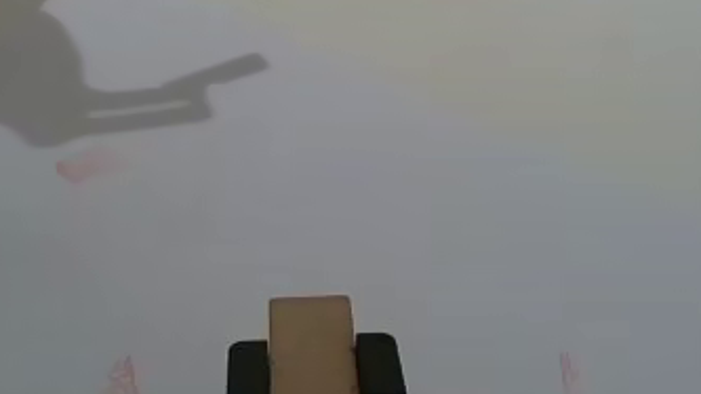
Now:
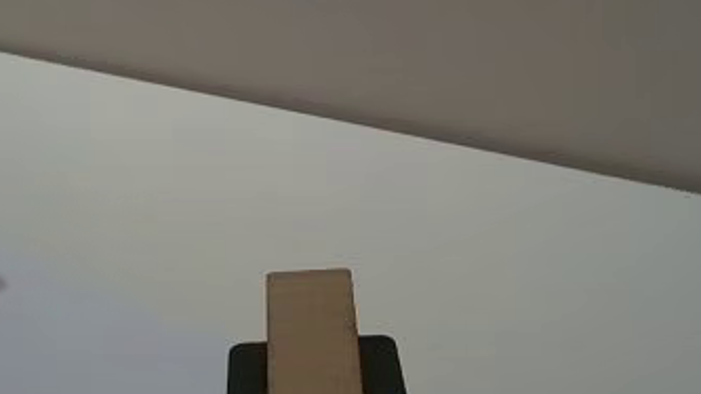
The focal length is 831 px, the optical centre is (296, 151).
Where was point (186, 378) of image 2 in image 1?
[527, 201]
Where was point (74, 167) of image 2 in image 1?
out of view
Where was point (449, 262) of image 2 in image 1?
out of view
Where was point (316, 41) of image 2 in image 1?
out of view
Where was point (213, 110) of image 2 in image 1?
out of view
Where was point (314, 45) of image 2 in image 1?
out of view
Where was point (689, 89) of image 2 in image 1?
out of view
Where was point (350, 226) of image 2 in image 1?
out of view
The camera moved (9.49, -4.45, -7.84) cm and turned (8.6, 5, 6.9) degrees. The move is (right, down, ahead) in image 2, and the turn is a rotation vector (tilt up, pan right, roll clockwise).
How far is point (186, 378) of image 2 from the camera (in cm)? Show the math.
Same point in image 1: (527, 201)
Lens distortion: small
Without the rotation = (527, 201) rotated by (-8.6, -5, -6.9) degrees = (466, 302)
Shift in x = 466 − 186 = 280 px
Pixels from centre = 466 − 296 = 170 px
Depth = (focal length × move right − pixels from centre × move ahead) / shift = (831 × 9.49 − 170 × (-7.84)) / 280 = (7886.19 − (-1332.8)) / 280 = 9218.99 / 280 = 32.9 cm
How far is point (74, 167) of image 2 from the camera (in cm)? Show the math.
Same point in image 1: out of view, so can't triangulate
Depth ≈ 44.7 cm
